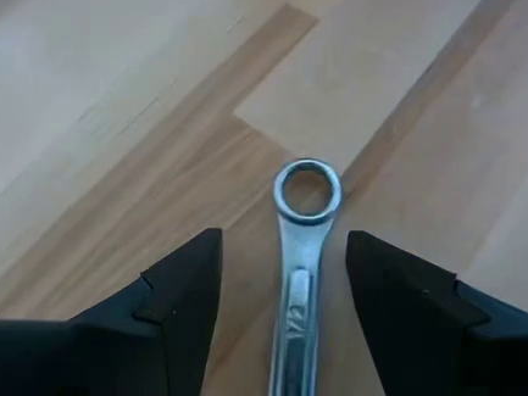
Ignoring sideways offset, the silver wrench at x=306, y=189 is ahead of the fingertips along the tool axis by 17 mm.
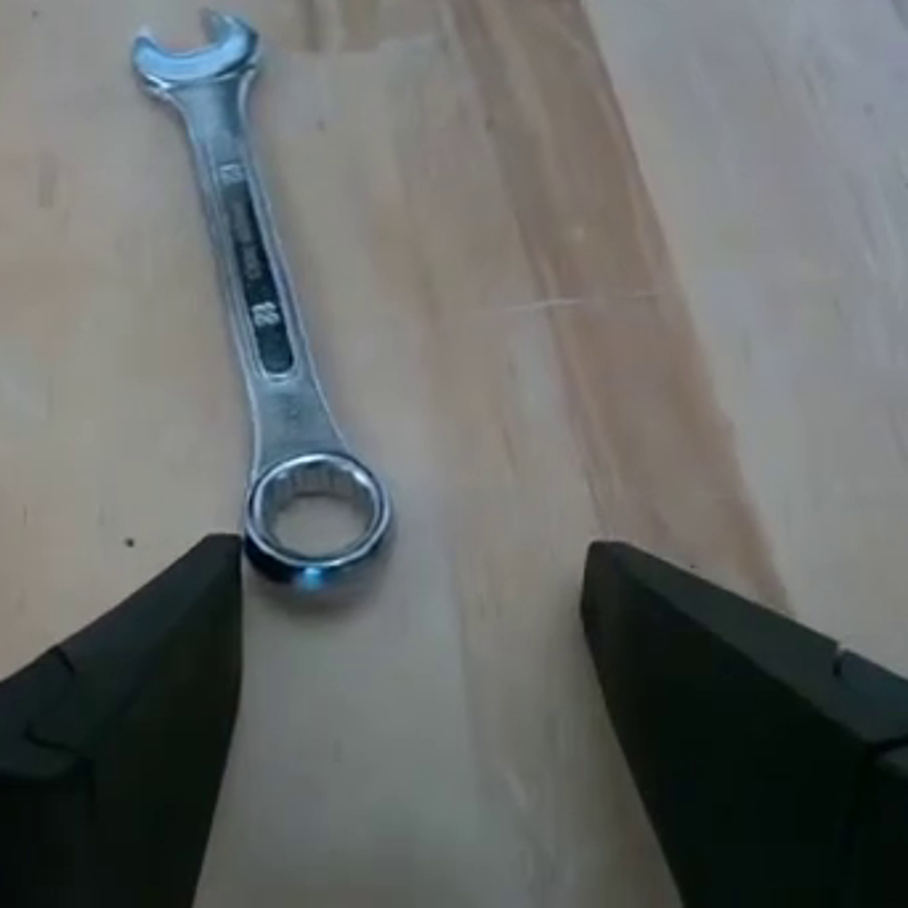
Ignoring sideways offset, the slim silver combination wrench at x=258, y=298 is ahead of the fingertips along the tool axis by 34 mm.
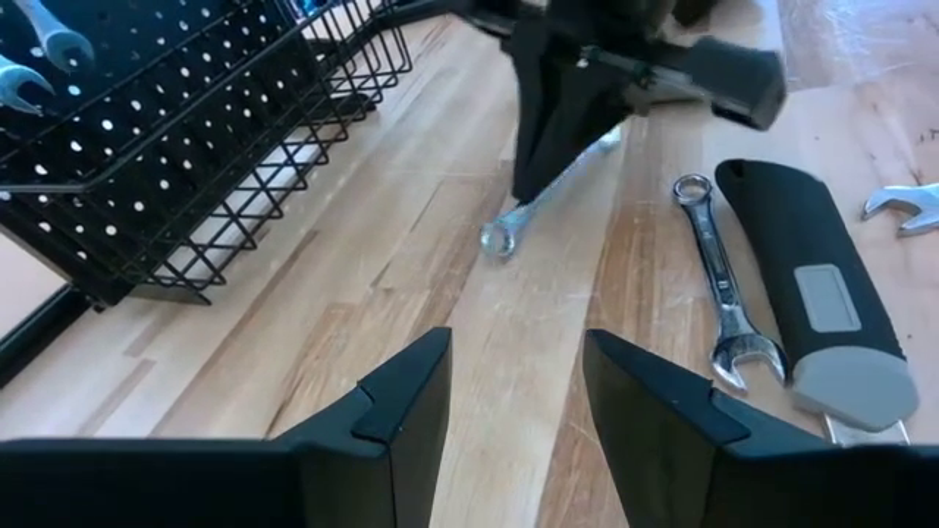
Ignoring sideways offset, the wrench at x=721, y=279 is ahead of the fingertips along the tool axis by 93 mm.
